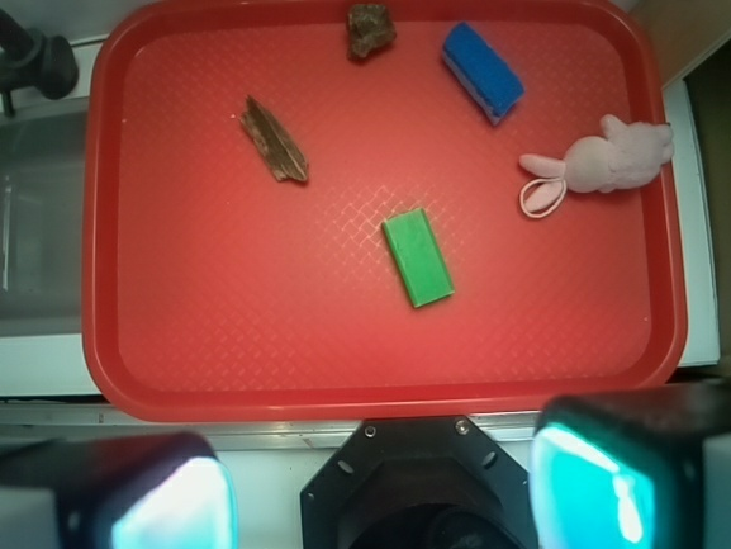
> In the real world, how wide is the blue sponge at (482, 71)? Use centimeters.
That'd be about 3.2 centimeters.
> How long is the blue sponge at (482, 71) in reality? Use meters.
0.067 meters, roughly.
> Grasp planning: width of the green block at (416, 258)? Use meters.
Probably around 0.028 meters.
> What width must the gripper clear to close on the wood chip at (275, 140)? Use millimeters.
23 millimeters or so.
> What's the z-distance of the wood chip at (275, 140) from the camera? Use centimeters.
About 27.5 centimeters from the camera.
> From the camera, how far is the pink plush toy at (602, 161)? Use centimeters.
Maybe 25.9 centimeters.
